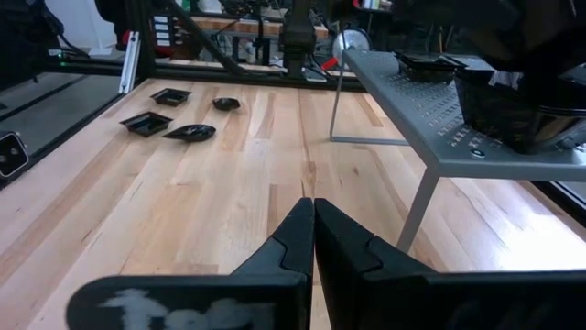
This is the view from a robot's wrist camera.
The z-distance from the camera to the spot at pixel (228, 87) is 72.0 centimeters.
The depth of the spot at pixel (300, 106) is 64.7 centimeters.
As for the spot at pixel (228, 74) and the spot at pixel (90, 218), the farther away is the spot at pixel (228, 74).
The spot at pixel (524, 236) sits 35.2 centimeters from the camera.
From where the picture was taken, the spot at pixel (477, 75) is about 22.8 centimeters away.
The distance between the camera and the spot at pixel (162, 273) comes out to 27.2 centimeters.
